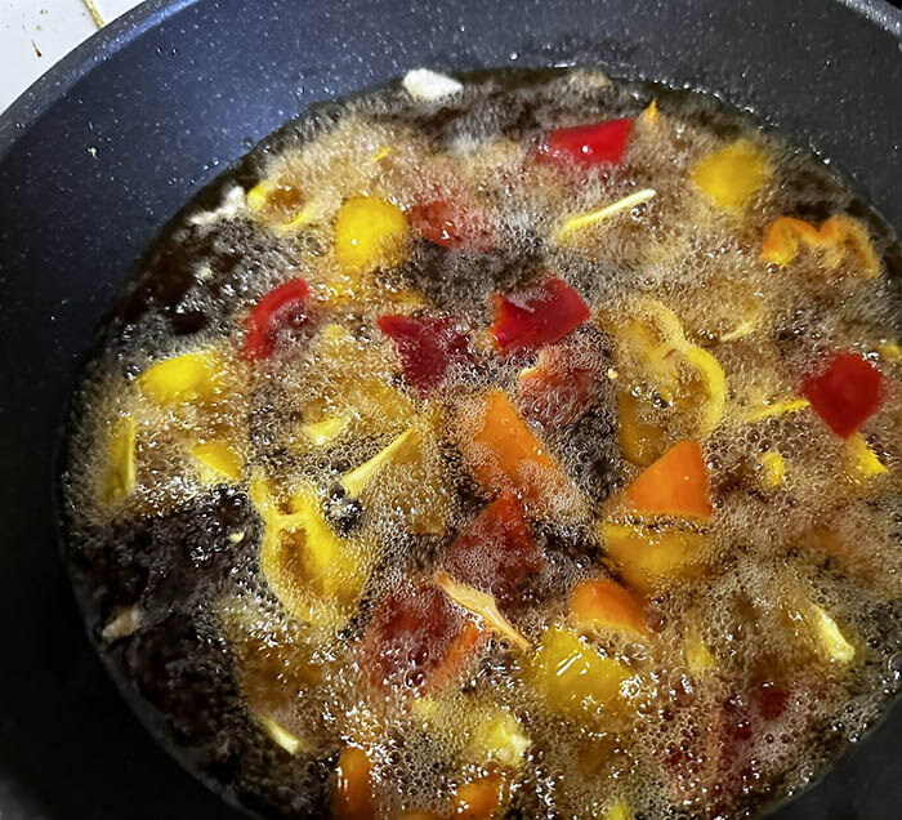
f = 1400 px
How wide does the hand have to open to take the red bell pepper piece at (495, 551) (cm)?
Close to 3.0 cm.
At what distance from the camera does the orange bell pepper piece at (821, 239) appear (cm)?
The camera is 54.5 cm from the orange bell pepper piece at (821, 239).
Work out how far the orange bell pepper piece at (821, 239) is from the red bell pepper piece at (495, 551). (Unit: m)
Somewhere around 0.184 m.
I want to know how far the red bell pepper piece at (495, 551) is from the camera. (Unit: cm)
Looks like 48.2 cm.
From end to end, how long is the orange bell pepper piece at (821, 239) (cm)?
4.2 cm.
